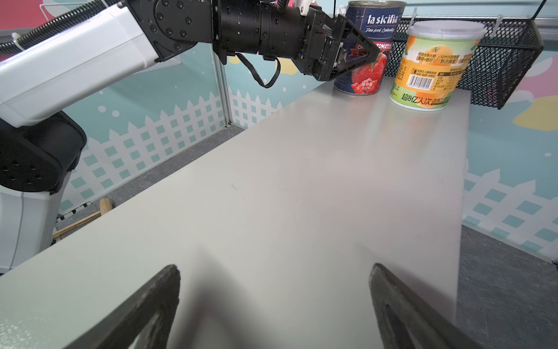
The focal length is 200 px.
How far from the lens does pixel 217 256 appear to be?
12.1 cm

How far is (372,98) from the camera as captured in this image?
0.983ft

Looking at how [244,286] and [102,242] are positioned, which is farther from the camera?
[102,242]

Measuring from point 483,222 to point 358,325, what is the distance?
0.706m

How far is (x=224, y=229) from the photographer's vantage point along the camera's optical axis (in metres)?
0.135

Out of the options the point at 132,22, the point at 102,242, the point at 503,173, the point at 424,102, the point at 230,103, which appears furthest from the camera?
the point at 230,103

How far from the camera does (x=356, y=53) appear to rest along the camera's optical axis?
0.909ft

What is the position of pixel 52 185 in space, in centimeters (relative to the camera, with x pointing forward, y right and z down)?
(25.8, -29.4, 2.4)

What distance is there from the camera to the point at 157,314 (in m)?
0.081

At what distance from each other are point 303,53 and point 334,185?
178 mm

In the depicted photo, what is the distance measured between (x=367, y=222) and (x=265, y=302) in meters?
0.084

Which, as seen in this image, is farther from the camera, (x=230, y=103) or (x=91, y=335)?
(x=230, y=103)

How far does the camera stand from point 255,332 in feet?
0.307

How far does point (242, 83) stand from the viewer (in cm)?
87.5

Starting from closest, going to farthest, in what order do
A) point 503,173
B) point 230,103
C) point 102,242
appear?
point 102,242 → point 503,173 → point 230,103

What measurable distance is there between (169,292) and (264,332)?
1.88 inches

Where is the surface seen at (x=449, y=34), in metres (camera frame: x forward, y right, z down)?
(0.214, 0.193, -0.136)

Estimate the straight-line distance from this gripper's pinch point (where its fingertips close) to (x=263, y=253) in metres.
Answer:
0.029

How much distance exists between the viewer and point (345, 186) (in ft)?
0.541

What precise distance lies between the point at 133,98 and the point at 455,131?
0.861m

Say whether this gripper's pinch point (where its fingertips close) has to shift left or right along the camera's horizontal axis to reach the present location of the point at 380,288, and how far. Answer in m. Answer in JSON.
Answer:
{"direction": "right", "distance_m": 0.048}

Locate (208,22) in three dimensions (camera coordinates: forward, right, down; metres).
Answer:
(0.220, -0.075, -0.152)

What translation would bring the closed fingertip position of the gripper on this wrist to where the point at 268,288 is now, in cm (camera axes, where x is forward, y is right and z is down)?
(1.3, -0.2, 1.2)

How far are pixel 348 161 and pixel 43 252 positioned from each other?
0.237 m

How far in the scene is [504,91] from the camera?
29.2 cm

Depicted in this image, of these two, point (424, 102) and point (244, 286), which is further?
point (424, 102)

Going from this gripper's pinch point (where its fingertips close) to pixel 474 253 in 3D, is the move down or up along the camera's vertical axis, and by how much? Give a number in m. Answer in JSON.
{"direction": "down", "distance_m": 0.149}
